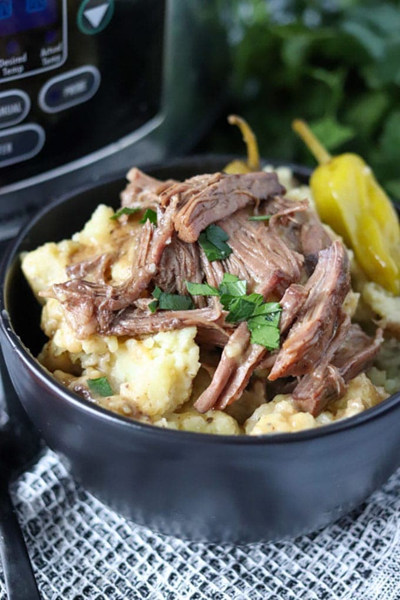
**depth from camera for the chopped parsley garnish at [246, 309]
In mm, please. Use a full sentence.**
The depth of the chopped parsley garnish at [246, 309] is 353 mm.

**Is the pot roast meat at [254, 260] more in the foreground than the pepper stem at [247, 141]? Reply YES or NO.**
YES

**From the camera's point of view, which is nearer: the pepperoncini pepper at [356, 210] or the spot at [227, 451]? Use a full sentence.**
Of the pepperoncini pepper at [356, 210] and the spot at [227, 451], the camera is closer to the spot at [227, 451].

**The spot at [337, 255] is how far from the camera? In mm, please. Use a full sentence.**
Looking through the camera, the spot at [337, 255] is about 360 mm away.

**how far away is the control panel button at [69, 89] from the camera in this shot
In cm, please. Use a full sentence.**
Looking through the camera, the control panel button at [69, 89] is about 42.2 cm away.

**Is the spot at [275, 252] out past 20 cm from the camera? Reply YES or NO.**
YES

